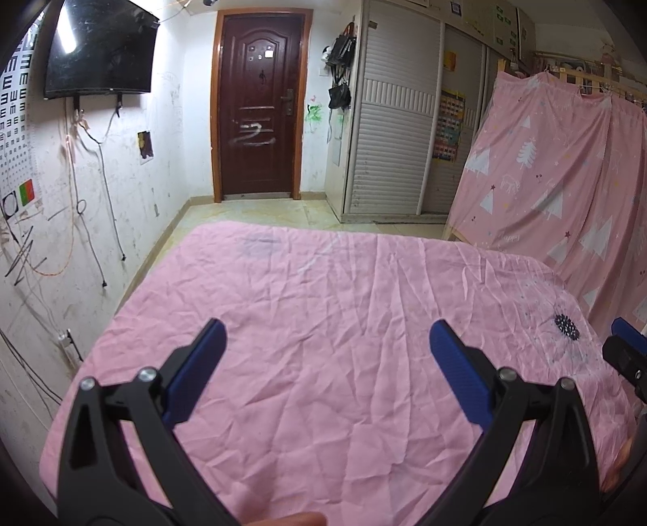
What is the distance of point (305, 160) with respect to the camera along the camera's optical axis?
94.04 inches

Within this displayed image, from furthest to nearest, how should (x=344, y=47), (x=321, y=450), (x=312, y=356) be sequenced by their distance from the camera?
(x=344, y=47) > (x=312, y=356) > (x=321, y=450)

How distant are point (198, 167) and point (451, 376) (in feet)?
8.598

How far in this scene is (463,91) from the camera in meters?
1.691

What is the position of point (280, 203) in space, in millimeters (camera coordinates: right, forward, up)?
(-468, 2437, 525)

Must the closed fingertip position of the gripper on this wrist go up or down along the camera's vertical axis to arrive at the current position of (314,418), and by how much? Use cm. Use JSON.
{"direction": "down", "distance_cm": 6.6}

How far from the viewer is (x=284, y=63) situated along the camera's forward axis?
181.3 centimetres

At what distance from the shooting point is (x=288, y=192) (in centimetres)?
255.9

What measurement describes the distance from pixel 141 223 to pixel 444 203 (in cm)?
264.1

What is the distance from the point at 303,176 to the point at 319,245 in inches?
91.88

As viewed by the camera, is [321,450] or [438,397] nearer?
[321,450]

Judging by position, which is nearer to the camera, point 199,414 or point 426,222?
point 199,414

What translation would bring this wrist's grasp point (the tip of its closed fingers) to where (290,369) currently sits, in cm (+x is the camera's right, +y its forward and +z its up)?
(-2.5, 3.0, -4.5)

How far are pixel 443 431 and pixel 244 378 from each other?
0.458 feet

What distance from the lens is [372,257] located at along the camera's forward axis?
29.2 centimetres

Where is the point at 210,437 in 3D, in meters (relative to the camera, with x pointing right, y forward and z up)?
(-0.070, 0.107, -0.109)

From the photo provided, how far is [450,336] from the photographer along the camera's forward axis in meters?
0.092

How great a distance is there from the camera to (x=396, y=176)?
79.40 inches

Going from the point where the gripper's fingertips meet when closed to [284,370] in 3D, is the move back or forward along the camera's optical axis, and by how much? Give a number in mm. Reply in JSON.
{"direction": "forward", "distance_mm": 29}

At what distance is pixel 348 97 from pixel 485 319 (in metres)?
1.857

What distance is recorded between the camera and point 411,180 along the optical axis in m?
2.063

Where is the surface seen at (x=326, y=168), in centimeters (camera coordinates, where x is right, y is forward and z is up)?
(-1.1, 244.7, 89.1)

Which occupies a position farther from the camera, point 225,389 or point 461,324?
point 461,324

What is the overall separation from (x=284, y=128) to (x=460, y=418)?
251.0 cm

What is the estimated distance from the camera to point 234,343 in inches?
6.84

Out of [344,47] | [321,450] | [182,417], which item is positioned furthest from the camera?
[344,47]

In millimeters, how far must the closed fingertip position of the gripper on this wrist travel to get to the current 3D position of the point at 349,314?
86
